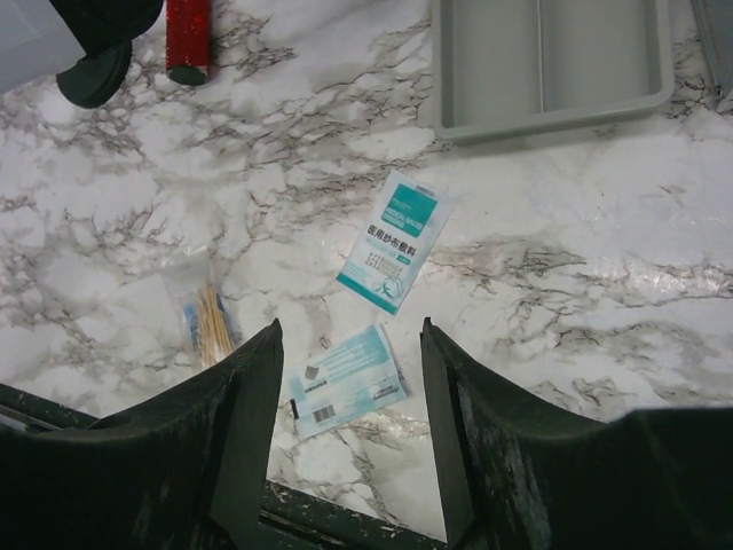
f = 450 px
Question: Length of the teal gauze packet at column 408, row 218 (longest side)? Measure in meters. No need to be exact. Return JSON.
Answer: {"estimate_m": 0.10}

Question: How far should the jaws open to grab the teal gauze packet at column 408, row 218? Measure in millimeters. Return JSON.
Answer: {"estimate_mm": 55}

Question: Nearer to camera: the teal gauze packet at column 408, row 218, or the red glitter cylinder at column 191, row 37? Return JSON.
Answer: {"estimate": "teal gauze packet"}

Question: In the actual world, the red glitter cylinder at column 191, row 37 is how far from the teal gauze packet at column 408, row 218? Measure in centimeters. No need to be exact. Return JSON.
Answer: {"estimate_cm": 29}

